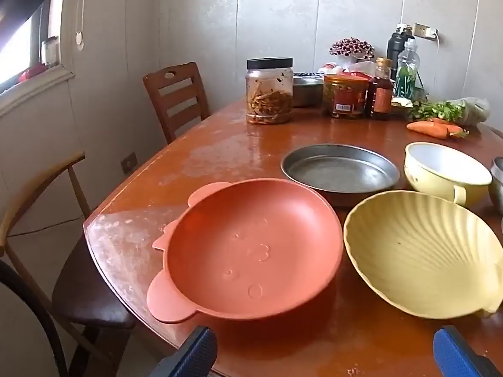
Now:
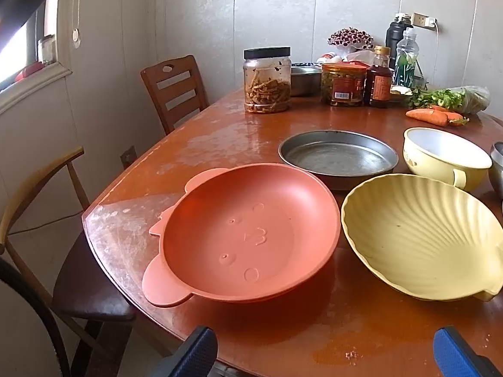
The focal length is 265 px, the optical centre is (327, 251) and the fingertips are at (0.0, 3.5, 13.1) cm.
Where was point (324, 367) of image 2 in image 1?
out of view
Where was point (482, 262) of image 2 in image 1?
[480, 280]
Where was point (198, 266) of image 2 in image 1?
[202, 282]
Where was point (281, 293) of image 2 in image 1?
[285, 312]
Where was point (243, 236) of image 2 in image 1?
[247, 252]
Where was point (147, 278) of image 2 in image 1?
[152, 293]
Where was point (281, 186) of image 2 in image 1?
[284, 202]
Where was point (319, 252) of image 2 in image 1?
[323, 271]
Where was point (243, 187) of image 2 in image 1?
[246, 202]
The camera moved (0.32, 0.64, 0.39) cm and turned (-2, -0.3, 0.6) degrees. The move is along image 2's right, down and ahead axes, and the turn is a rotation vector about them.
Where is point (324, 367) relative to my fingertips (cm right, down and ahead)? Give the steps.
In image 1: out of view, so can't triangulate
Estimated depth ≈ 14.0 cm
Right of the camera ≈ -0.2 cm
Down from the camera ≈ 6.6 cm
Offset = (right, down, depth) − fingertips = (-0.2, 6.6, 14.0) − (0.0, 3.5, 13.1) = (-0.2, 3.1, 0.9) cm
Between the fingers? no
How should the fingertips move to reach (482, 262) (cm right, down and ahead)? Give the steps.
In image 1: (480, 280)
Lens distortion: too large to triangulate
Estimated depth ≈ 19.2 cm
Right of the camera ≈ 12.8 cm
Down from the camera ≈ 0.9 cm
Offset = (right, down, depth) − fingertips = (12.8, 0.9, 19.2) − (0.0, 3.5, 13.1) = (12.8, -2.6, 6.1) cm
Between the fingers? no
